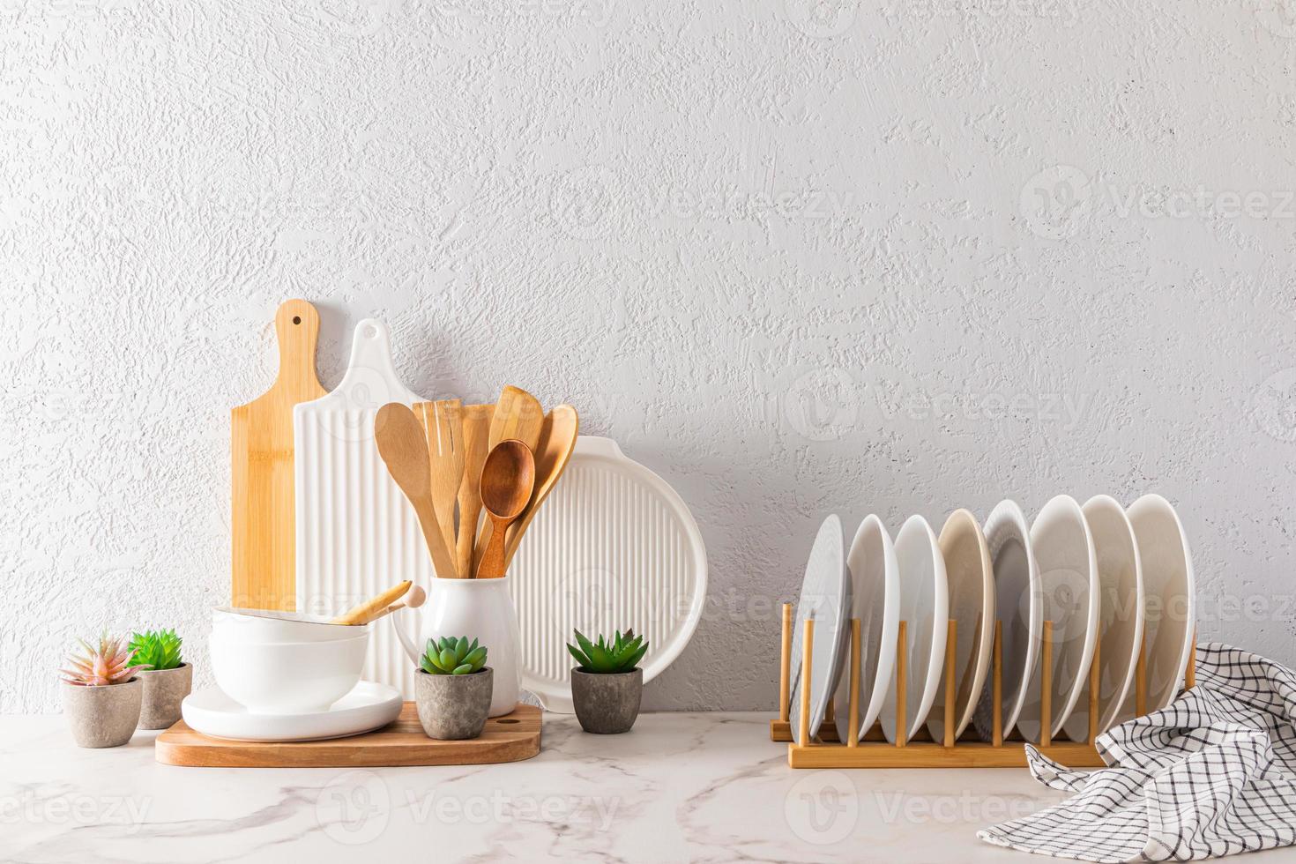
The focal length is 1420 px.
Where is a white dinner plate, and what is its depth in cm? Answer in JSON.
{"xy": [1064, 609], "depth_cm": 149.8}
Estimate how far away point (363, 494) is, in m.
1.611
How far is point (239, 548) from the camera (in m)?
1.596
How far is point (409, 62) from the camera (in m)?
1.641
